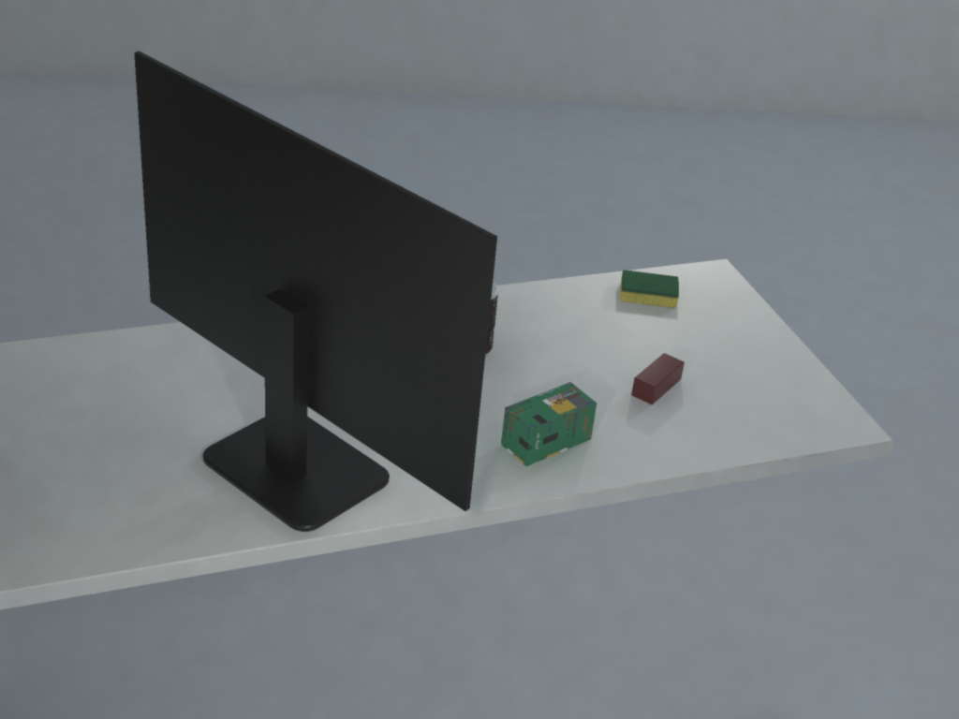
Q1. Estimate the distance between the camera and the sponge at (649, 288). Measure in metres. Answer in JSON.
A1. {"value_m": 2.30}

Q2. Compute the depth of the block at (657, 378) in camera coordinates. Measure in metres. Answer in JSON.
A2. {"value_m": 2.07}

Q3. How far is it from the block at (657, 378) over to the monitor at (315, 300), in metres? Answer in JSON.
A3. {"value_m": 0.61}

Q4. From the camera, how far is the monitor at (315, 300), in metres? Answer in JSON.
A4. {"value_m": 1.70}

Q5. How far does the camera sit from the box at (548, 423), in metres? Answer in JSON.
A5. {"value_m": 1.91}

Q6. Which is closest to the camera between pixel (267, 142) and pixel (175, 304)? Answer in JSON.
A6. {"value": "pixel (267, 142)"}

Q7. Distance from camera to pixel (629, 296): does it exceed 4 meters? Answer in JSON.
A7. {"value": false}

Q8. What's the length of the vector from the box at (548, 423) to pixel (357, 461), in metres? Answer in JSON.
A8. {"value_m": 0.27}

